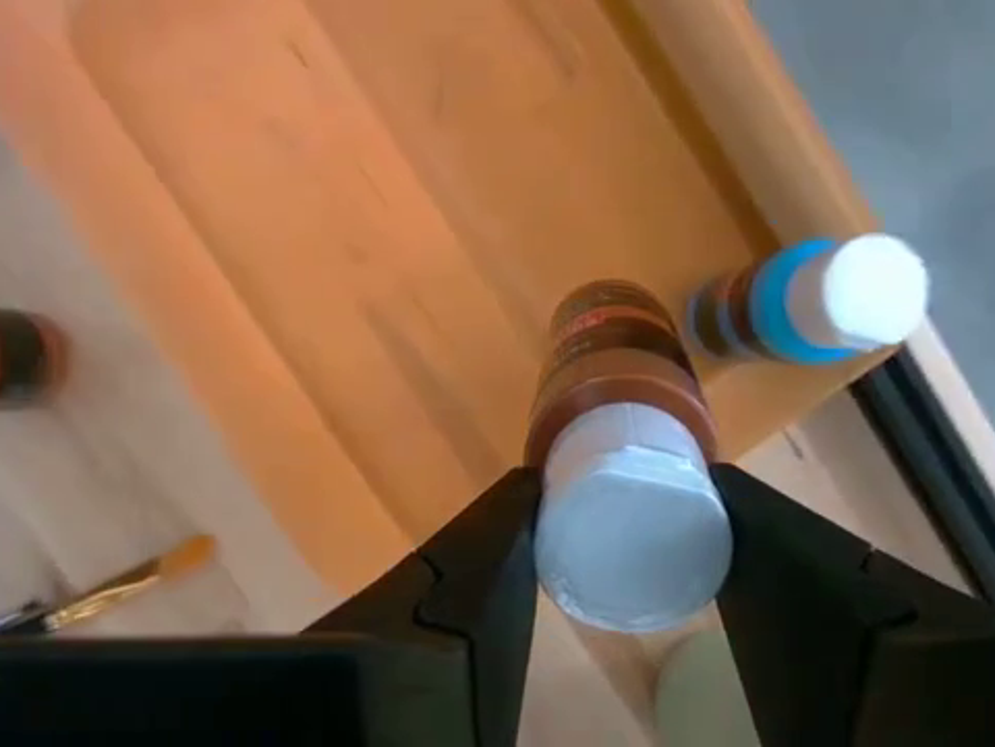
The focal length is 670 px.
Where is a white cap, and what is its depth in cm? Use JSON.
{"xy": [633, 538], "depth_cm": 8.6}
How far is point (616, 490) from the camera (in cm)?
8.5
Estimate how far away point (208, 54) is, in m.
0.229
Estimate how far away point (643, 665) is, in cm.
25.5
